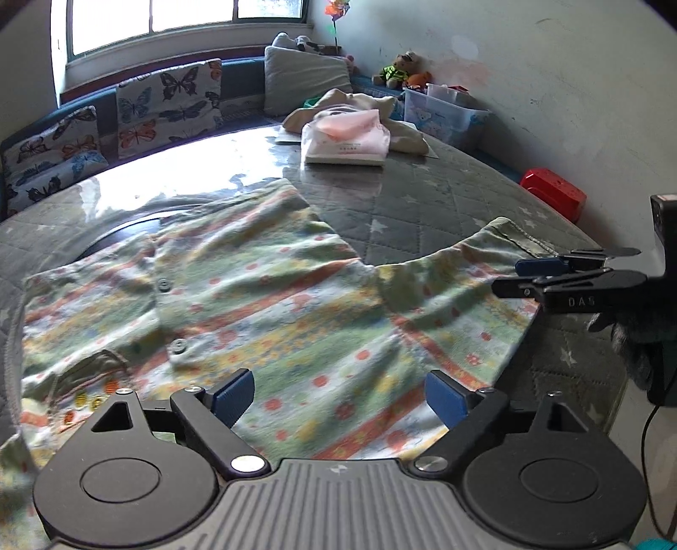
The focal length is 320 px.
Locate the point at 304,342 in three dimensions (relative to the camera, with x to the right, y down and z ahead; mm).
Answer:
(-25, 32, 216)

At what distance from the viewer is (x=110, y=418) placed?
0.239 ft

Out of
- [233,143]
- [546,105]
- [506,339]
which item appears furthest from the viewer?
[546,105]

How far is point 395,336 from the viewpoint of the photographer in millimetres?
221

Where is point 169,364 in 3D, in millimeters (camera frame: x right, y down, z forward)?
(-119, 47, 192)

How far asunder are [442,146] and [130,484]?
2.196 ft

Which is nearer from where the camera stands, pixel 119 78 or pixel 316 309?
pixel 316 309

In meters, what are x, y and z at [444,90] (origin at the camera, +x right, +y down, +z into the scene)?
(0.535, -1.070, 1.305)

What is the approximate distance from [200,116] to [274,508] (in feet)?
6.04

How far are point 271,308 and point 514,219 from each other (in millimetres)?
357

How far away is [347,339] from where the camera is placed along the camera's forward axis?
0.717 feet

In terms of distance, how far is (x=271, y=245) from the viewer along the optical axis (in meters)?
0.29

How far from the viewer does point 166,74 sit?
3.787 feet

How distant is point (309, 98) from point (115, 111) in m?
1.15

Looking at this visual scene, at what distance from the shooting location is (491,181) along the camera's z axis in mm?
473

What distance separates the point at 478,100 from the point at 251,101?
1337 millimetres

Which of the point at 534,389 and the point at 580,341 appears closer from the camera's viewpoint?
the point at 534,389

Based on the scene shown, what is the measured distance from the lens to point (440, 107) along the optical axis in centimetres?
133.8

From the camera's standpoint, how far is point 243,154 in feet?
1.45

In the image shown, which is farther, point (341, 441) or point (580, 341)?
point (580, 341)

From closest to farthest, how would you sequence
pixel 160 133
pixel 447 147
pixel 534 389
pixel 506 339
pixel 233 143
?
pixel 534 389
pixel 506 339
pixel 233 143
pixel 447 147
pixel 160 133

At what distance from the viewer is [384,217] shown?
0.34 m

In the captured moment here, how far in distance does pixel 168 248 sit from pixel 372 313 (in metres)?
0.20
